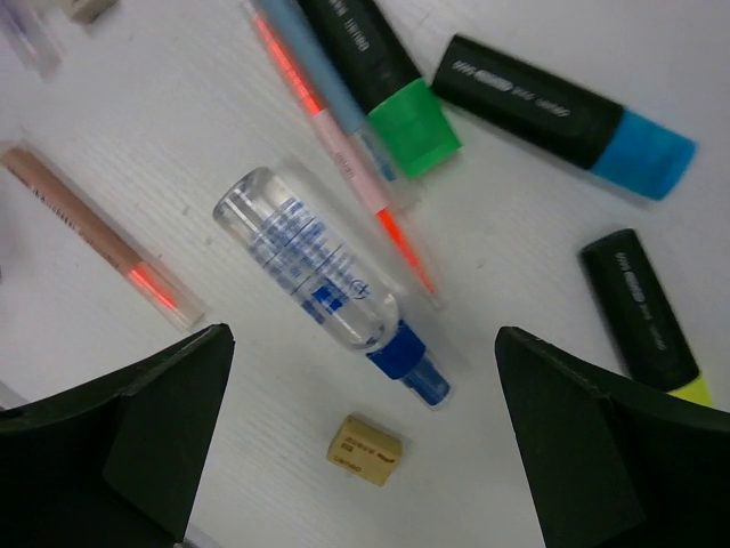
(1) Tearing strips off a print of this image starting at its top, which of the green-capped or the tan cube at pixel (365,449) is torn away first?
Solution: the green-capped
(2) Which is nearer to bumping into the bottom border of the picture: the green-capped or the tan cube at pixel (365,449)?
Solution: the tan cube
